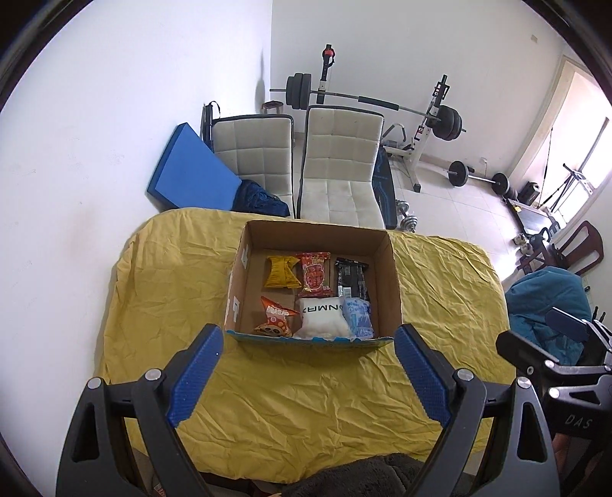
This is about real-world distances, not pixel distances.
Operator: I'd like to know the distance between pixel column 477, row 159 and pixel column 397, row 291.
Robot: Roughly 272.0 centimetres
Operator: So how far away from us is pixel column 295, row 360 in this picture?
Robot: Roughly 47.0 centimetres
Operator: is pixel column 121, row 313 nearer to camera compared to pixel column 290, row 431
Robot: Nope
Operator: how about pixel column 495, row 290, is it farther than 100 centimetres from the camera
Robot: Nope
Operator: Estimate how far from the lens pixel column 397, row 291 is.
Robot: Roughly 45.7 centimetres
